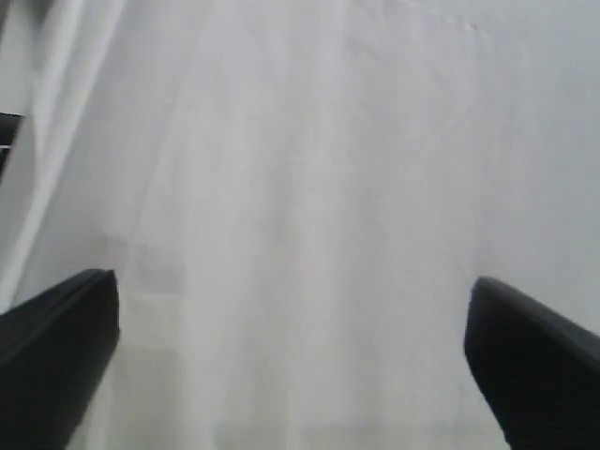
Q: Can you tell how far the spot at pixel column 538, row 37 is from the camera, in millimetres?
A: ~816 mm
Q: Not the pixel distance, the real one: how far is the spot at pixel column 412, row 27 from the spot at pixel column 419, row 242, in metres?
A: ~0.354 m
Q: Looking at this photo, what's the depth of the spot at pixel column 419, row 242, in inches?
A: ~28.7 in
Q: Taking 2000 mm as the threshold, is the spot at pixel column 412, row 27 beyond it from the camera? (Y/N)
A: N
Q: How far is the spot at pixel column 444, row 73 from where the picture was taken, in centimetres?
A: ~76.9 cm
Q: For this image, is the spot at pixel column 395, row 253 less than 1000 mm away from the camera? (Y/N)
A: Y
